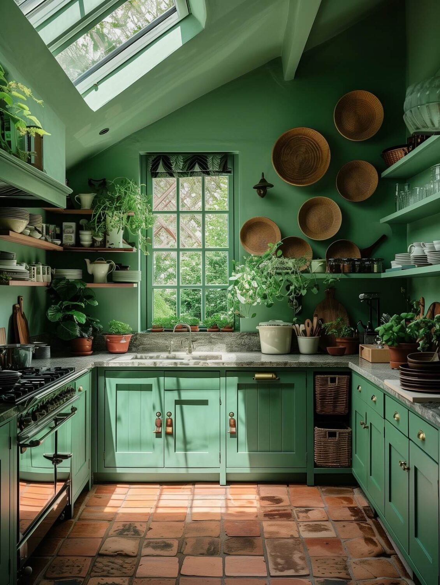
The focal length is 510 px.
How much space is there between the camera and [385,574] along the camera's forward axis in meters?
2.47

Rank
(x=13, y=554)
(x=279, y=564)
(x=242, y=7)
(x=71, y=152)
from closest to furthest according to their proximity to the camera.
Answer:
(x=13, y=554), (x=279, y=564), (x=242, y=7), (x=71, y=152)

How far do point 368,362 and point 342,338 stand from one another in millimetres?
481

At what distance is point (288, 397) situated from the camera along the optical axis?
12.1ft

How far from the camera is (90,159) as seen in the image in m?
4.43

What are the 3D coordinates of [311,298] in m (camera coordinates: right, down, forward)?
(0.79, 0.06, 4.40)

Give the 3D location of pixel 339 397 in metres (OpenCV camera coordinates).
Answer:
(0.86, 0.75, 3.65)

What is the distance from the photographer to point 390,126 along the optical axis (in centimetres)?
434

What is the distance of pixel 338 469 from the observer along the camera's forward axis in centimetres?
364

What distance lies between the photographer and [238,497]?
3.46 metres

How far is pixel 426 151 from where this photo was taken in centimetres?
335

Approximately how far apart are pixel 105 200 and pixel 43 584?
2.83 m

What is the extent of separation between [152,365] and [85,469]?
834 mm

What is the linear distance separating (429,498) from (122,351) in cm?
272

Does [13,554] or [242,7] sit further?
[242,7]

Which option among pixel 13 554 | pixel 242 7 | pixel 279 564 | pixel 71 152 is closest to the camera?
pixel 13 554

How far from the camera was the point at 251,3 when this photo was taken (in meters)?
3.25

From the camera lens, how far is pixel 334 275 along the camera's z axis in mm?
4129

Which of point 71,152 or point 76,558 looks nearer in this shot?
point 76,558

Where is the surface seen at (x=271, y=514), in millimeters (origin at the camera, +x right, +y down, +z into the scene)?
(321, 1388, 3178)

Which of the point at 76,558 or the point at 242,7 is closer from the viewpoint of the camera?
the point at 76,558

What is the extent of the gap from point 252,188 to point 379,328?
1.78m

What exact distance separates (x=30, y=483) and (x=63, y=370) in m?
0.87
